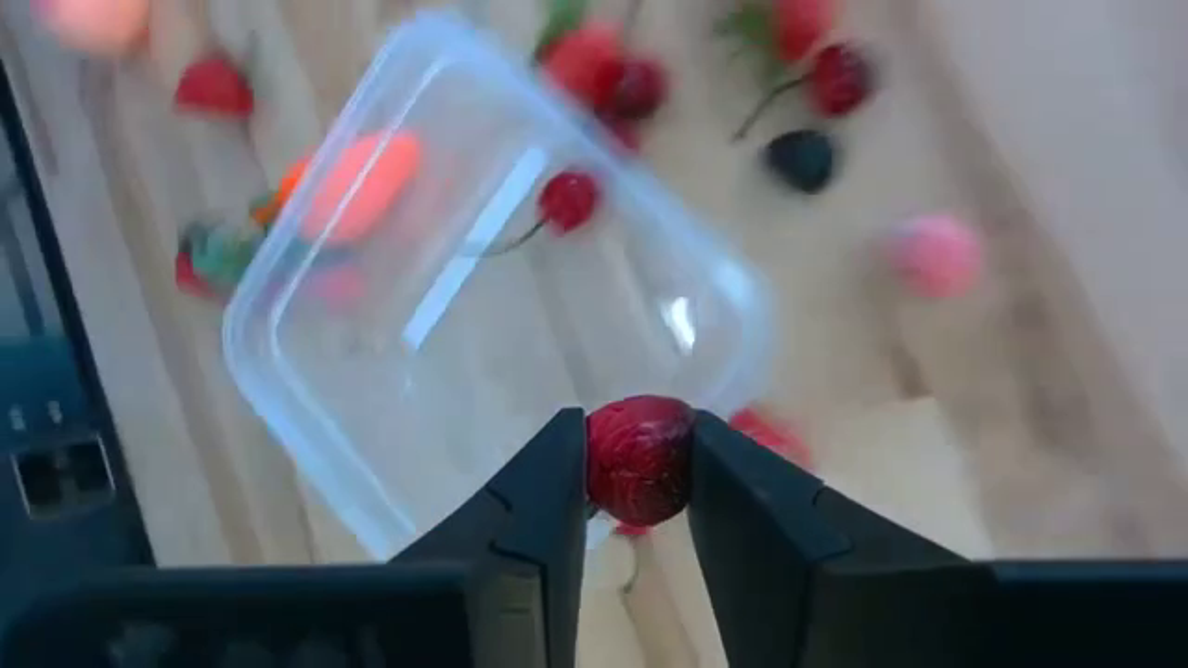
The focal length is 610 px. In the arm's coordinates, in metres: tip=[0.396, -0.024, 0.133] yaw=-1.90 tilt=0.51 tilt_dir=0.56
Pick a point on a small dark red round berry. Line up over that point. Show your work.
Small dark red round berry: at (641, 457)
Spot straight below the gripper: (650, 438)
Error right in the image ≈ 0.004 m
Error up in the image ≈ 0.001 m
Image right, in the arm's axes = (cos(yaw), sin(yaw)) = (cos(-1.90), sin(-1.90)) = (-0.323, -0.946)
Image up, in the arm's axes = (-sin(yaw), cos(yaw)) = (0.946, -0.323)
Move = error right × image right + error up × image up = 0.004 × (-0.323, -0.946) + 0.001 × (0.946, -0.323) = (0.000, -0.004) m
New position = tip + move = (0.396, -0.024) + (0.000, -0.004) = (0.396, -0.028) m
Length of the move = √(0.000² + (-0.004)²) = 0.004 m
Already lined up (within 0.02 m)? 0.004 < 0.02, so yes
